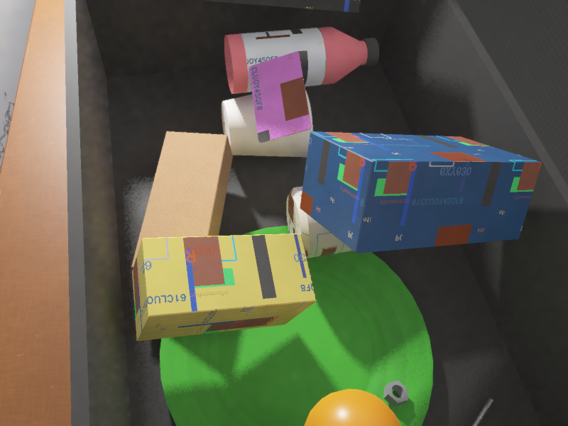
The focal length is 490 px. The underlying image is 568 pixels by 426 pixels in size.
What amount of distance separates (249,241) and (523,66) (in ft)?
3.278

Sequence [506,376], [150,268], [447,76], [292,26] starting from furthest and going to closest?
[292,26], [447,76], [506,376], [150,268]

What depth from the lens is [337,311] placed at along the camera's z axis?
0.511 metres

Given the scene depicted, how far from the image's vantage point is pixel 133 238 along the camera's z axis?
1.745ft

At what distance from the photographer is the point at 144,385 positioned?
45.8cm

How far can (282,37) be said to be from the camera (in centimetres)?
51.3

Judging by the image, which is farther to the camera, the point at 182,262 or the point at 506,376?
the point at 506,376

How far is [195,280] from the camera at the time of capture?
1.218 feet

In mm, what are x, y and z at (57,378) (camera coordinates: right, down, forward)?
(-209, 153, 457)

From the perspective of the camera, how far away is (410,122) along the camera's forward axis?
65.2 cm

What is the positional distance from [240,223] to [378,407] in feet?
0.916

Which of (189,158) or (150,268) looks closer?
(150,268)

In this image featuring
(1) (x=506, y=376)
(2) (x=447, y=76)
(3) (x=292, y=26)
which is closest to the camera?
(1) (x=506, y=376)

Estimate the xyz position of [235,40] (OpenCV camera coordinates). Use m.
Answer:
(-0.050, -0.177, 0.505)

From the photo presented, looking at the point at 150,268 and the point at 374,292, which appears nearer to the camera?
the point at 150,268

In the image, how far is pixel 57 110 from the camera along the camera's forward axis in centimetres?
61.3

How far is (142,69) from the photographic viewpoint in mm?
645

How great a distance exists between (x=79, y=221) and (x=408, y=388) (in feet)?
1.086

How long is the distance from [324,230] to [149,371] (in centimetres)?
21.2

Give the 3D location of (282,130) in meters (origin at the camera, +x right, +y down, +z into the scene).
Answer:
(-0.002, -0.079, 0.475)

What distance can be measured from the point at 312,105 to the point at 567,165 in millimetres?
647

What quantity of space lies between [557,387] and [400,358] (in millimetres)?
141

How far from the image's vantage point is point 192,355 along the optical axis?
465 mm
